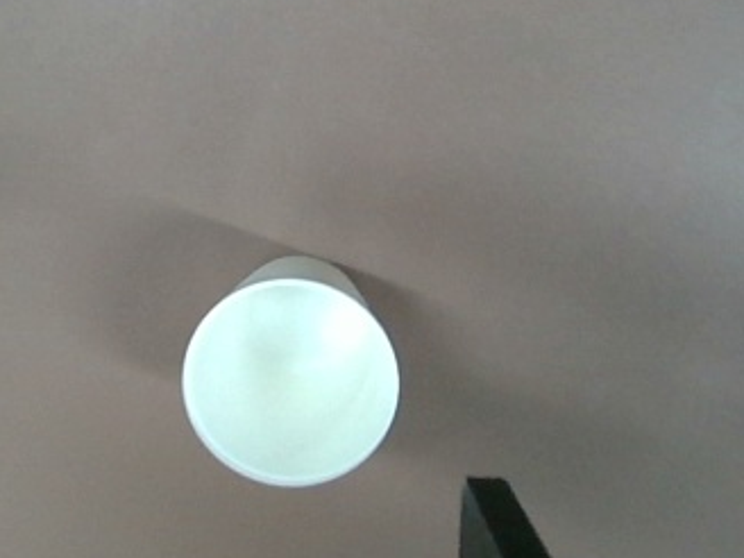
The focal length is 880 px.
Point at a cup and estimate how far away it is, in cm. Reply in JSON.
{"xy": [311, 395], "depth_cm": 32.5}
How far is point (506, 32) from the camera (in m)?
0.37
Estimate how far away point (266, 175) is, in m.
0.39
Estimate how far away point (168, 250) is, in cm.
39.6
